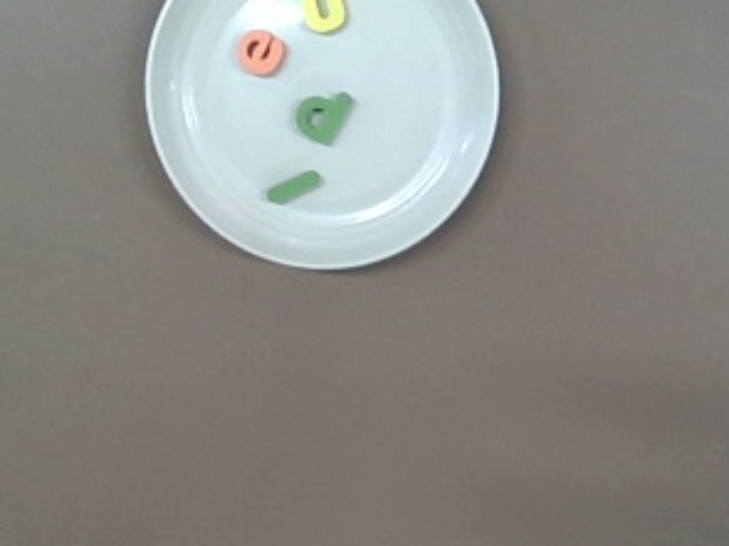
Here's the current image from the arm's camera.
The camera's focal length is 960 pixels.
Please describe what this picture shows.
The picture shows a pale round plate holding an orange letter, a yellow letter and two green letter-like pieces on a plain brownish-grey surface.

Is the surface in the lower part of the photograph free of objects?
Yes, the surface there is bare.

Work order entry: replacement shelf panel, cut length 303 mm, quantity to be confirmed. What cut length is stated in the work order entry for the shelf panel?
303 mm

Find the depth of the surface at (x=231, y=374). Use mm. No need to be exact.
602 mm or so.

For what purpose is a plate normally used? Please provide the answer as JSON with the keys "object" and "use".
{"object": "plate", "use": "holding or serving food"}

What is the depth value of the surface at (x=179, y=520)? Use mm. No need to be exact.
Somewhere near 623 mm.

